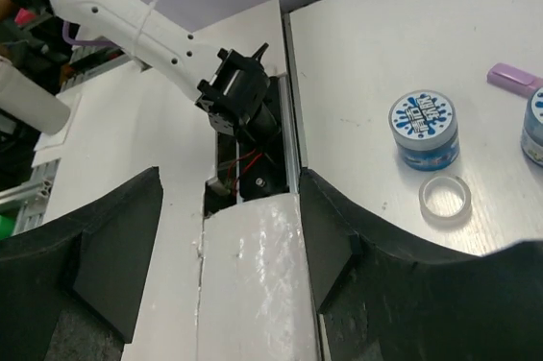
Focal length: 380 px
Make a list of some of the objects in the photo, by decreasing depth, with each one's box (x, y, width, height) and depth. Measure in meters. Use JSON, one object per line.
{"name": "purple marker", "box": [487, 63, 56, 35], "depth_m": 0.416}
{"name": "clear plastic ring", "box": [419, 174, 53, 54], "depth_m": 0.395}
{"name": "blue slime jar", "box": [389, 90, 70, 81], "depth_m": 0.379}

